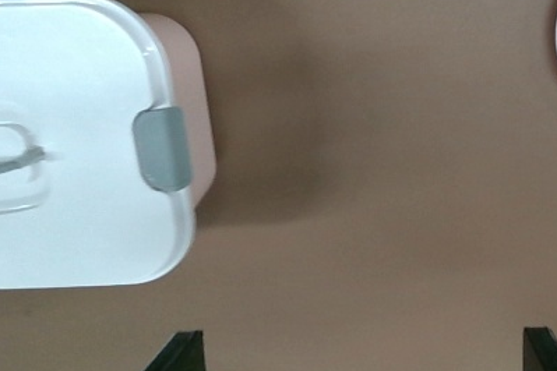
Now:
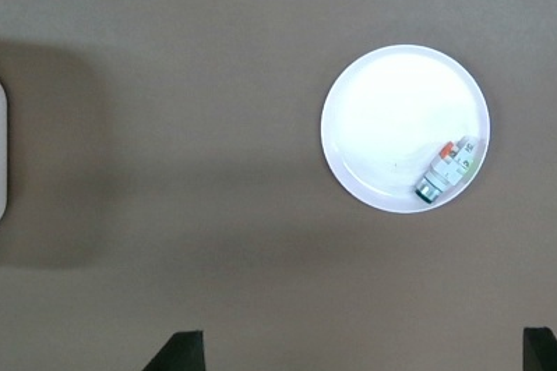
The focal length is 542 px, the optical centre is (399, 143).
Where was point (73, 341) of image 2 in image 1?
[301, 290]
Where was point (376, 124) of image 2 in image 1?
out of view
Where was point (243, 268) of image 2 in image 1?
[472, 199]
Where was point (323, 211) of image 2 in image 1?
[556, 129]
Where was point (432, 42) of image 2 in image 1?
out of view
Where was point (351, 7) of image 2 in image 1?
out of view
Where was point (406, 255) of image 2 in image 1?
out of view
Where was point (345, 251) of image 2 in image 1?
out of view
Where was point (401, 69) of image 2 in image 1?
out of view
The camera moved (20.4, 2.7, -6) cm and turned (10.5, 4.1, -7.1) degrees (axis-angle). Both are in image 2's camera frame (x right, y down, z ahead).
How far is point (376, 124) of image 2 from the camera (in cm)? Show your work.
In image 1: out of view, so can't triangulate
Depth by eye ≈ 60.5 cm
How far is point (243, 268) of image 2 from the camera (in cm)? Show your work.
In image 1: (472, 199)
Lens distortion: small
Corrected for the turn = (472, 199) rotated by (-10.5, -4.1, 7.1) degrees = (421, 308)
Disparity in x = 421 - 243 = 178 px
Pixels from centre = 421 - 399 = 22 px
Depth = (focal length * move right - pixels from centre * move ahead) / disparity = (542 * 20.4 - 22 * (-6)) / 178 = (11056.8 - (-132)) / 178 = 11188.8 / 178 = 62.9 cm
